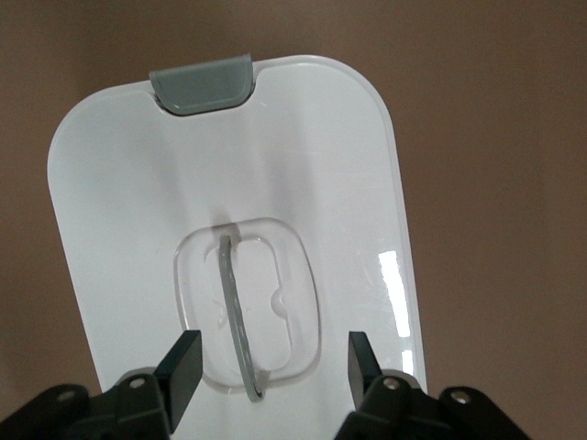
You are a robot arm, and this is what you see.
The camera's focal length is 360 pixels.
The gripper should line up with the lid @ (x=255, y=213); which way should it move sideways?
left

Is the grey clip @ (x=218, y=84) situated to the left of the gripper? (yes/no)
yes

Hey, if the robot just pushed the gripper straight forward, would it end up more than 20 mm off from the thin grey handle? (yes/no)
yes

